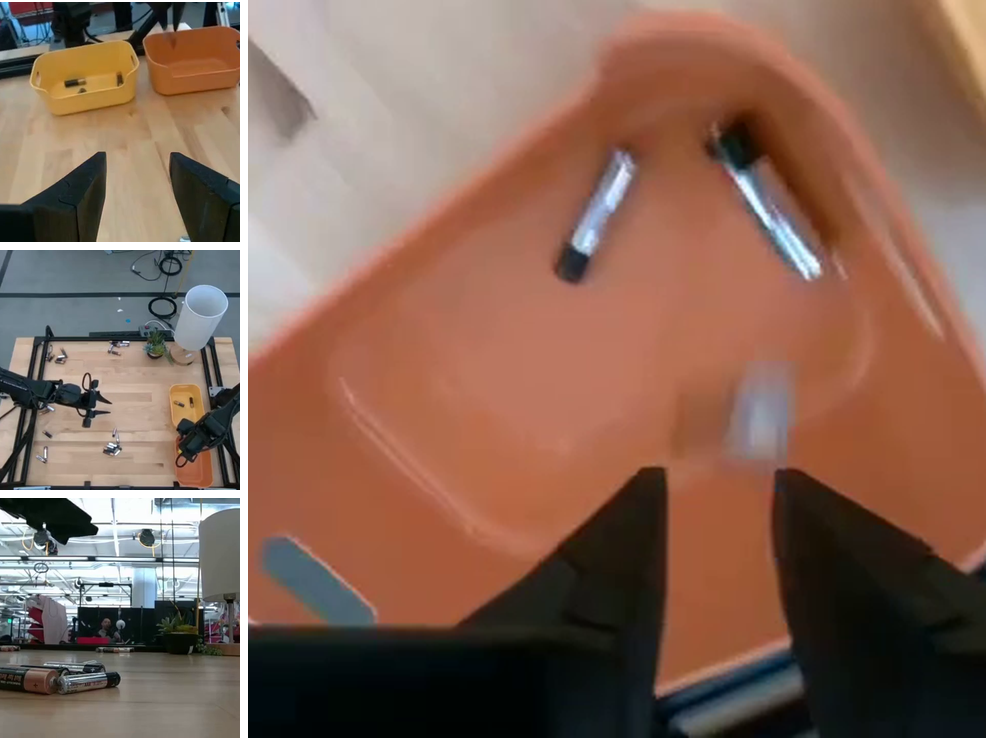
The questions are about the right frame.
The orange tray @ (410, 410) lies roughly 16.8 centimetres from the fingertips.
